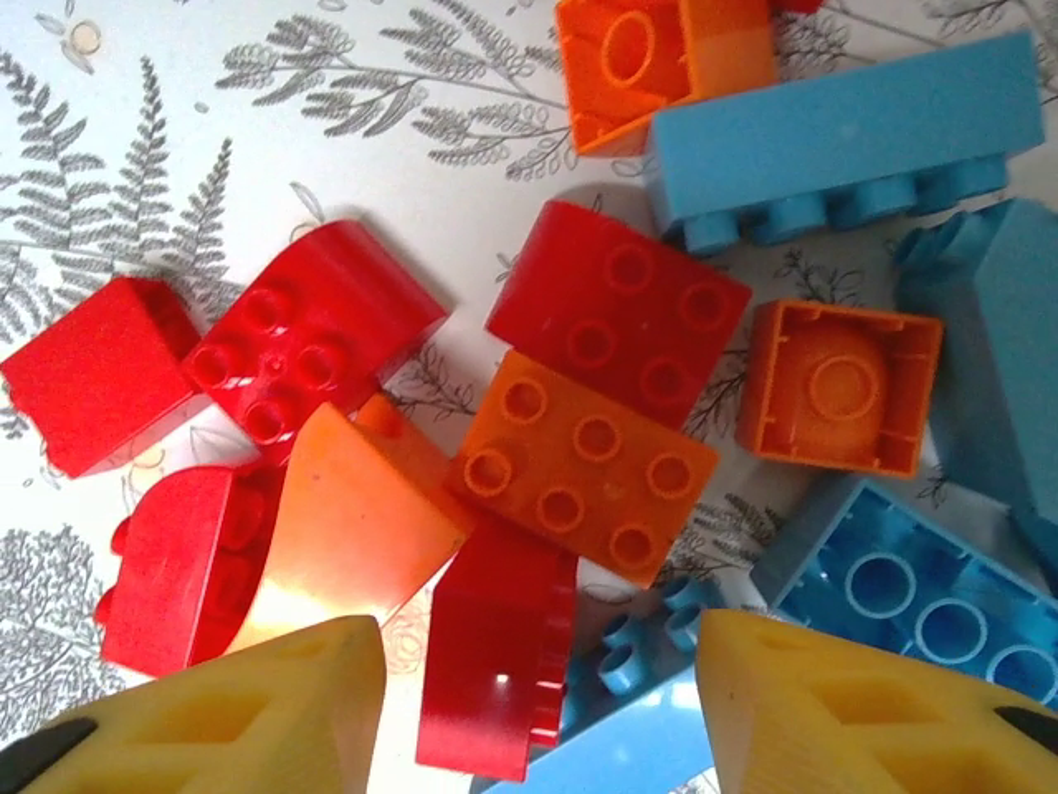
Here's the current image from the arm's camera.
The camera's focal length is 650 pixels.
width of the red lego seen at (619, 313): 30 millimeters
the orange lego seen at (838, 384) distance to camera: 127 millimeters
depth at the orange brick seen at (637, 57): 127 millimeters
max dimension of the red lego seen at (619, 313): 47 millimeters
